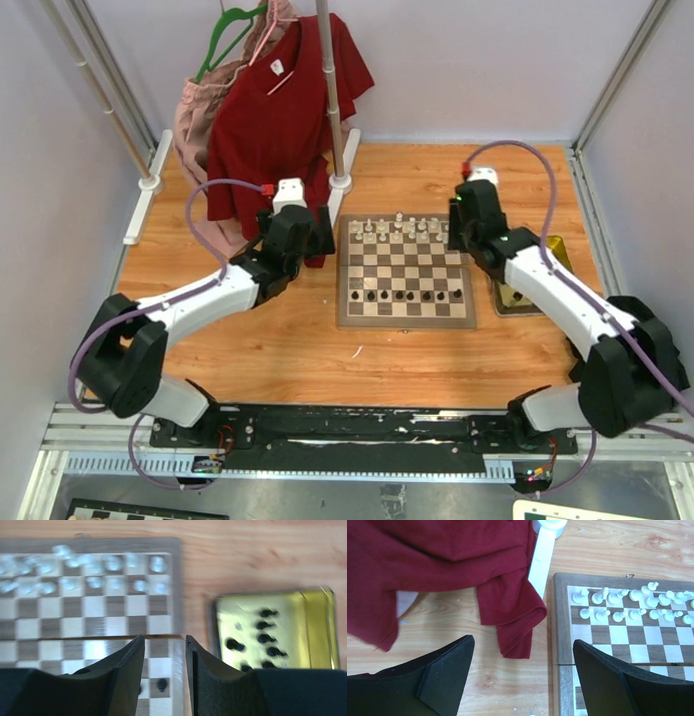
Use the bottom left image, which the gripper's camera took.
**Question:** Compute the lateral displacement of the gold tray @ (323, 626) from the center of the fingertips. Answer in a sentence.
**Answer:** The left/right displacement of the gold tray @ (323, 626) relative to the tool tip is 235 millimetres right.

**Question:** tcp to the gold tray @ (323, 626) along the approach axis, how far
Answer in a sentence.
**Answer:** The approach-axis offset between the TCP and the gold tray @ (323, 626) is 79 millimetres.

